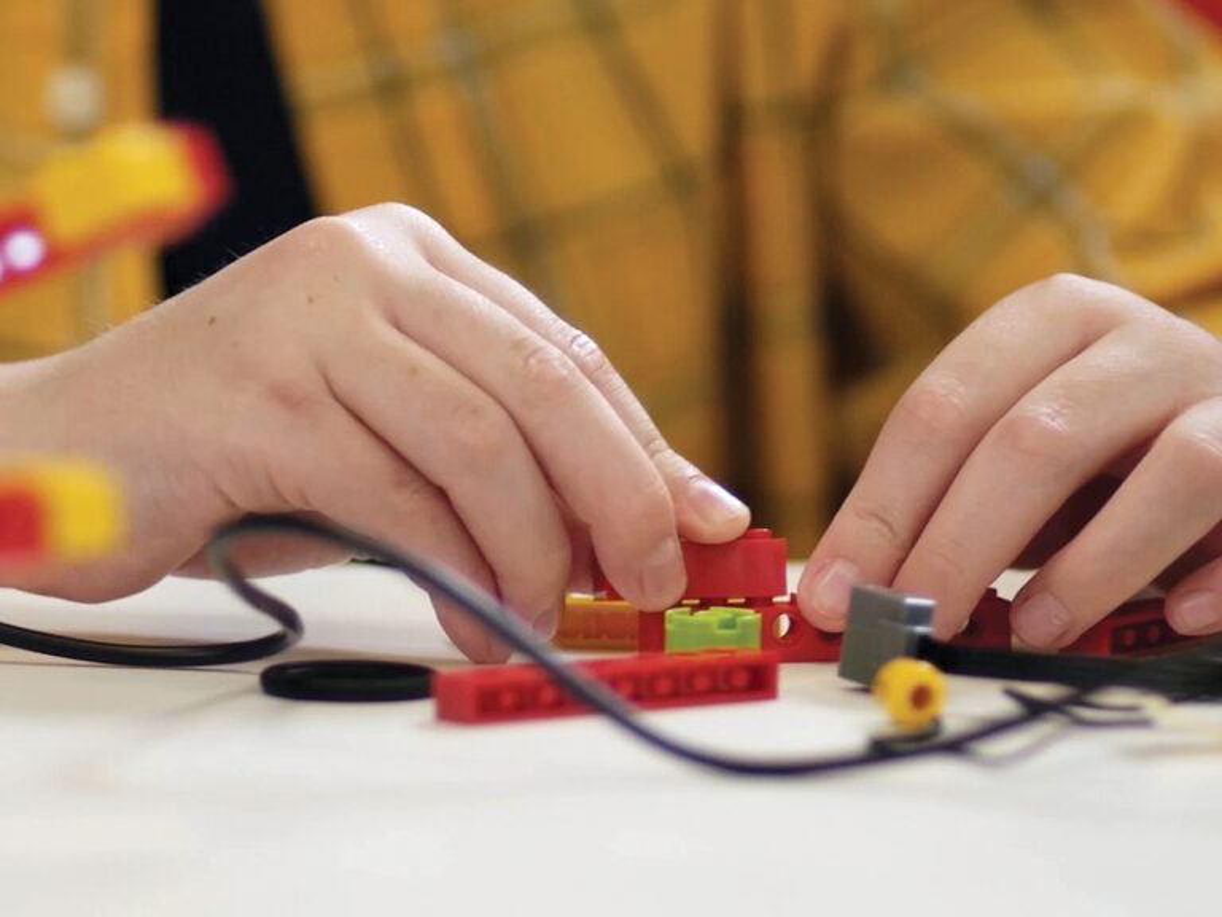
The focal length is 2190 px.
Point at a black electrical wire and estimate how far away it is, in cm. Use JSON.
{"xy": [584, 682], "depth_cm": 35.5}
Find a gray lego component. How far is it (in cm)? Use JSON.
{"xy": [882, 631], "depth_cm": 42.4}
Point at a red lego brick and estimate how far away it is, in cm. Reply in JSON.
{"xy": [611, 672], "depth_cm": 38.9}
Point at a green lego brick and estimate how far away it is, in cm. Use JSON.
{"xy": [712, 629], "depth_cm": 44.3}
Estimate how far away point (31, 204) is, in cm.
31.5
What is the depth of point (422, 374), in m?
0.44
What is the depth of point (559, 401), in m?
0.44
